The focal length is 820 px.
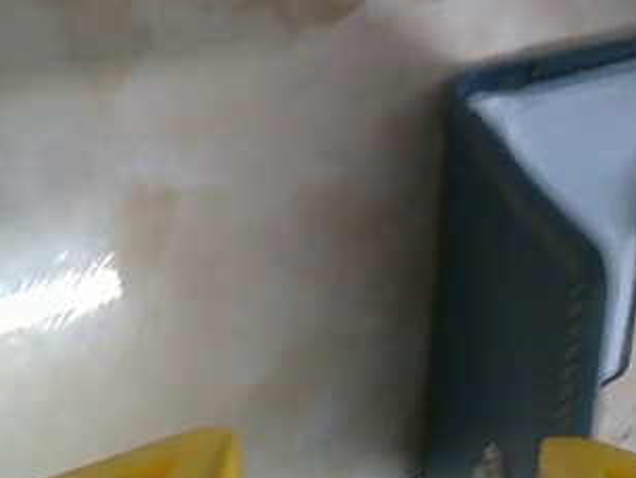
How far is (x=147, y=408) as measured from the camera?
0.14 m

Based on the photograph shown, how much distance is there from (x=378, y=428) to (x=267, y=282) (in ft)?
0.18

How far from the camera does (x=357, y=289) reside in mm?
167

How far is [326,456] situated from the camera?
180 mm

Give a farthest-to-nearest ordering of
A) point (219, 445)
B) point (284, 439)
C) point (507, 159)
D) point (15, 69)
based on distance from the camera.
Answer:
1. point (284, 439)
2. point (507, 159)
3. point (15, 69)
4. point (219, 445)

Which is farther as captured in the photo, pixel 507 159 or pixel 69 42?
pixel 507 159

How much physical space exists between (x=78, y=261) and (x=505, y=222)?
2.73 inches

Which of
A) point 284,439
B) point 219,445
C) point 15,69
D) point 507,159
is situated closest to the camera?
point 219,445

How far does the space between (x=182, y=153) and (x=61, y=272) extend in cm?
2.5

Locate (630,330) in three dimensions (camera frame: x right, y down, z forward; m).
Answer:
(0.096, 0.028, 0.247)

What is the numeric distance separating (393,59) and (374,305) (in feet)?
0.17

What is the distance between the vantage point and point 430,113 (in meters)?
0.16

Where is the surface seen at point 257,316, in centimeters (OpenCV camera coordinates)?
(-1.1, 1.4, 15.3)

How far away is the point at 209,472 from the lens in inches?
3.26

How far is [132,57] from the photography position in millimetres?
119

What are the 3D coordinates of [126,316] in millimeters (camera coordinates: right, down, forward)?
(-30, 12, 135)

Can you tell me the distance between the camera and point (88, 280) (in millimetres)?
128

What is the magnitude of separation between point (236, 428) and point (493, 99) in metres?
0.08

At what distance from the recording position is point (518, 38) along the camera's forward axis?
0.17 meters

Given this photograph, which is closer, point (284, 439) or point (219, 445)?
point (219, 445)

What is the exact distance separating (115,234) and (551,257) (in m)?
0.07

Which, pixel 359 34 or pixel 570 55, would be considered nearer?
pixel 359 34

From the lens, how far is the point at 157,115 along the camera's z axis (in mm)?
125
